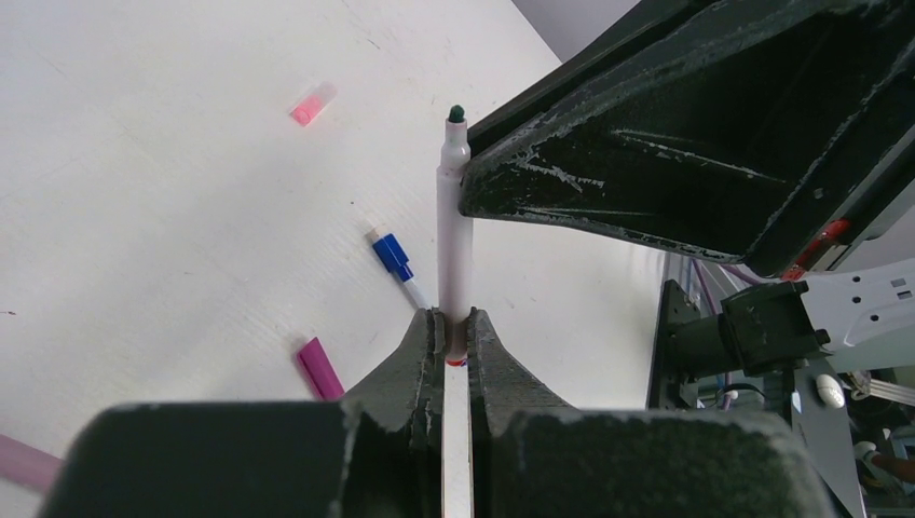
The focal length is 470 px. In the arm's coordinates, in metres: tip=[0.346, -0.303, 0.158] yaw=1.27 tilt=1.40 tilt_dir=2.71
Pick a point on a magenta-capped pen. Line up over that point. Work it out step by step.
Magenta-capped pen: pixel (313, 360)
Spot straight below the gripper: (295, 396)
Gap right in the picture ≈ 0.004 m
Gap up in the picture ≈ 0.018 m
Picture right, in the arm's axes = (cos(yaw), sin(yaw)) = (cos(1.27), sin(1.27)) = (0.296, 0.955)
Picture up, in the arm's axes = (-sin(yaw), cos(yaw)) = (-0.955, 0.296)
Move = gap right × picture right + gap up × picture up = 0.004 × (0.296, 0.955) + 0.018 × (-0.955, 0.296) = (-0.016, 0.009) m
Goal = tip + move = (0.346, -0.303) + (-0.016, 0.009) = (0.330, -0.294) m
Distance to move = √((-0.016)² + 0.009²) = 0.018 m
Lined up to begin with (within 0.02 m)? 0.018 < 0.02, so yes
